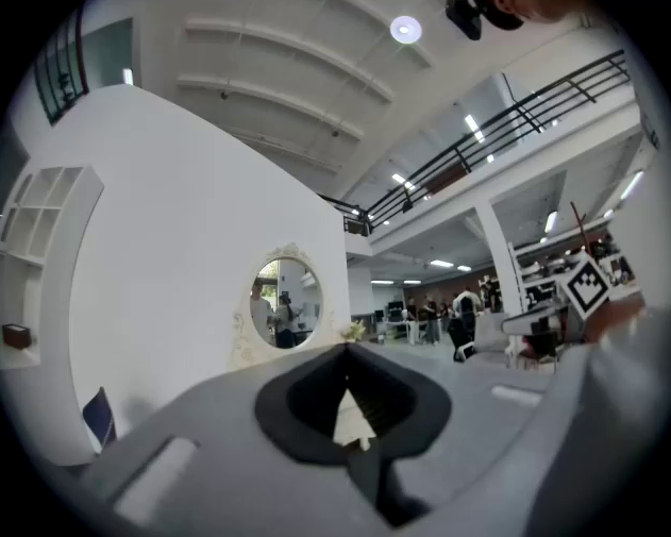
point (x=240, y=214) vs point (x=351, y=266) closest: Point (x=240, y=214).
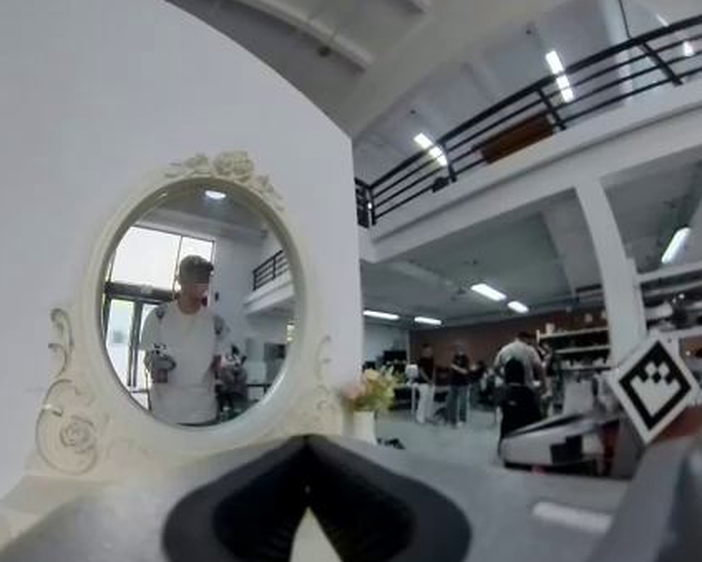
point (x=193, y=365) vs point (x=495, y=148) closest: Point (x=193, y=365).
